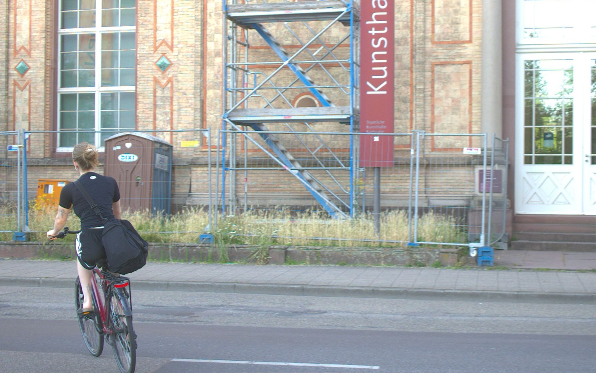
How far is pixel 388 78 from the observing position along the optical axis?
61.1 ft

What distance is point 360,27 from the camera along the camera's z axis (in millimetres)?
19823

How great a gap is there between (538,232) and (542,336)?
10.2 metres

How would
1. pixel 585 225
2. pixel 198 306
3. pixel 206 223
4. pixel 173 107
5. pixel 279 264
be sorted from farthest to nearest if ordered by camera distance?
pixel 173 107
pixel 585 225
pixel 206 223
pixel 279 264
pixel 198 306

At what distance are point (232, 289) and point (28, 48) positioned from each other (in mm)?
12129

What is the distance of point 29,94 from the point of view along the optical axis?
25149mm

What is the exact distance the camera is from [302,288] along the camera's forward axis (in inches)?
599

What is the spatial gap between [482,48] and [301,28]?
383 cm

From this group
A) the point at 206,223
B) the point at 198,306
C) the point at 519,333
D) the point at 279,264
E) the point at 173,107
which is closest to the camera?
the point at 519,333

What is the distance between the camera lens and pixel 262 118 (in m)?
20.4

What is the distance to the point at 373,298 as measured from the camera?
49.2 feet

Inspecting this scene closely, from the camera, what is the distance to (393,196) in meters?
21.9

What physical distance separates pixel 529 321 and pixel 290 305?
3.13 m

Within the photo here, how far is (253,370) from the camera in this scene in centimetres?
851

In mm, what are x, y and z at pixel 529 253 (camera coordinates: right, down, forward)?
(4414, 1321, 20127)

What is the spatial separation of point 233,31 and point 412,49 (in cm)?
387

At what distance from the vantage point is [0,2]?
995 inches

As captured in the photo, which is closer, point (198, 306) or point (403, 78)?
point (198, 306)

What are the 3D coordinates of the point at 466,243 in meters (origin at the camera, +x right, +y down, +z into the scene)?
(3.00, 1.06, 18.72)

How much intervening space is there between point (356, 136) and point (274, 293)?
758cm

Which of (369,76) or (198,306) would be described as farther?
(369,76)

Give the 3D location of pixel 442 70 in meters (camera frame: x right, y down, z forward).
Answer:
(3.00, -2.27, 21.76)

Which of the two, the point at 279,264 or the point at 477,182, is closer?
the point at 279,264
